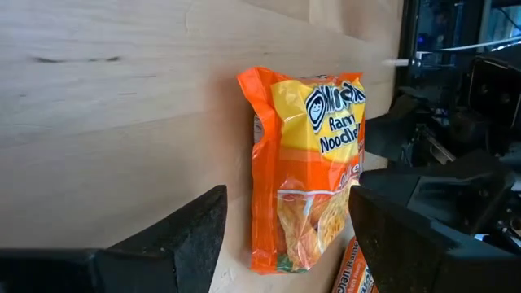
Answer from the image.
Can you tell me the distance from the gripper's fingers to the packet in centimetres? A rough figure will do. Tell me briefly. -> Close to 2 cm.
